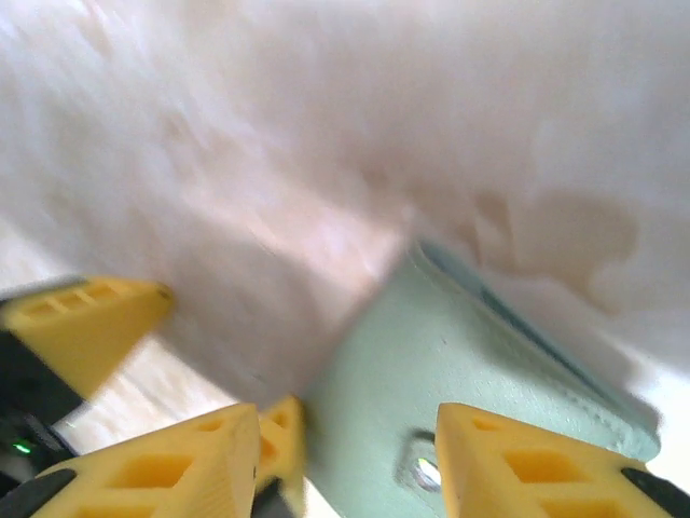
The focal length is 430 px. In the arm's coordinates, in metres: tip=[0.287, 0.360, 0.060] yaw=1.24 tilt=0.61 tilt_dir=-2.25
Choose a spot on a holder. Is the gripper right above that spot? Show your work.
Holder: at (464, 345)
Going straight down, the gripper lands at: (423, 352)
Gap right in the picture ≈ 0.012 m
Gap up in the picture ≈ 0.005 m
Picture right, in the arm's axes = (cos(yaw), sin(yaw)) = (cos(1.24), sin(1.24)) = (0.325, 0.946)
Picture up, in the arm's axes = (-sin(yaw), cos(yaw)) = (-0.946, 0.325)
Move = gap right × picture right + gap up × picture up = 0.012 × (0.325, 0.946) + 0.005 × (-0.946, 0.325) = (-0.001, 0.013) m
Goal = tip + move = (0.287, 0.360) + (-0.001, 0.013) = (0.286, 0.373) m
Length of the move = √((-0.001)² + 0.013²) = 0.013 m
Lined up (within 0.02 m)? 0.013 < 0.02, so yes
